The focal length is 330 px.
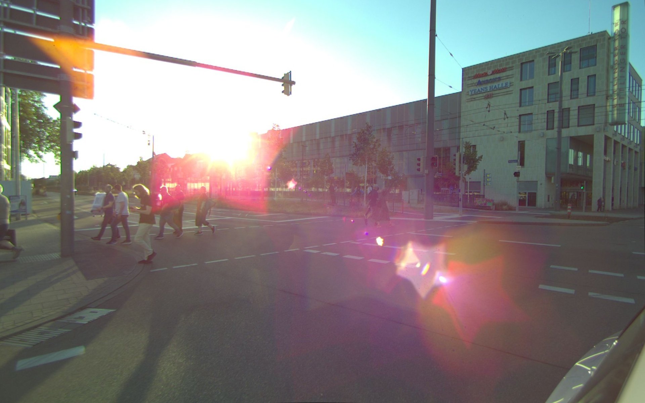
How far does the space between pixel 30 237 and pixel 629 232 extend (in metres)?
20.6

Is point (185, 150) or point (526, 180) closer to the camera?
point (185, 150)

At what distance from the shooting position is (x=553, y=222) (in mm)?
15305

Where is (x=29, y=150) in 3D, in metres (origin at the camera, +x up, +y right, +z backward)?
(5.87, -37.30, -43.07)

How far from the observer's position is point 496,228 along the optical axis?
1276 cm

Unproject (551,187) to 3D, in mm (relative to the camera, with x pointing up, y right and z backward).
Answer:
(1392, 31999, -45702)

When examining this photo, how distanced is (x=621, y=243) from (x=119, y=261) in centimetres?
1308

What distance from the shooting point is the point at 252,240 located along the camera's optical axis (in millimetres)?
10208

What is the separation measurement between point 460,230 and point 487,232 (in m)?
0.88

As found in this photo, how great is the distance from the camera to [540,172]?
44987mm

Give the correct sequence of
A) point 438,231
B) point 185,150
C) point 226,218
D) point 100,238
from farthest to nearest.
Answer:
point 185,150 > point 226,218 > point 438,231 > point 100,238

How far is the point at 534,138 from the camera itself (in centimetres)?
4543

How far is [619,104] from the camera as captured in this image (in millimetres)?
39662

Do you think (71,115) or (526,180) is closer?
(71,115)

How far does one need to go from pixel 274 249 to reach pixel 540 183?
47.8 m

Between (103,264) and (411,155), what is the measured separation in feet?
188

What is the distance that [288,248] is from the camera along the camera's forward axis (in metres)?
8.85

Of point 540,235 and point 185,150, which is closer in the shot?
point 540,235

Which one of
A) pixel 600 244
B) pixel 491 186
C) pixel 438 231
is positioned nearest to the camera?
pixel 600 244

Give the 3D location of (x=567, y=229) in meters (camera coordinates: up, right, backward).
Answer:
(-1.16, 9.55, -12.75)

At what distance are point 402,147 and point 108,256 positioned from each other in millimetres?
57899

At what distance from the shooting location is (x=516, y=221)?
15.6 meters

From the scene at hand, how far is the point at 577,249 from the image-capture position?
27.8 feet
